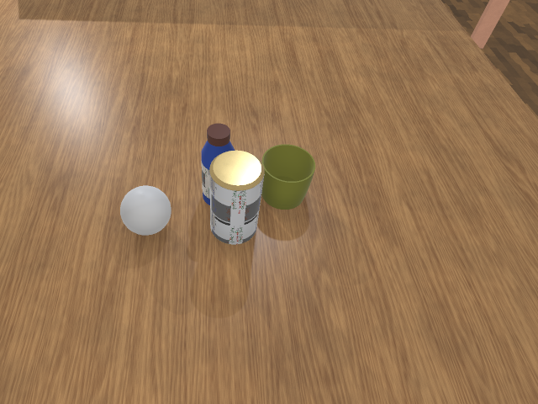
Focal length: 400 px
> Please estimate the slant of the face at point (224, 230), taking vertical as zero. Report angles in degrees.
0 degrees.
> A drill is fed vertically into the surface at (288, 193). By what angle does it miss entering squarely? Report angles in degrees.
87 degrees.
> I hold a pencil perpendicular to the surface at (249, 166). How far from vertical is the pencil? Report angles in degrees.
0 degrees.
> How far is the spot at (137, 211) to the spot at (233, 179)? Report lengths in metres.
0.135 m.
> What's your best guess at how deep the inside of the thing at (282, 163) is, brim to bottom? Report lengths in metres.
0.062 m.
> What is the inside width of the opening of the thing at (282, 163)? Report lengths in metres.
0.072 m.
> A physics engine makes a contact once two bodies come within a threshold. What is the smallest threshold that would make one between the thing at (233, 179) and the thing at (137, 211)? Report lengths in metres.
0.053 m.
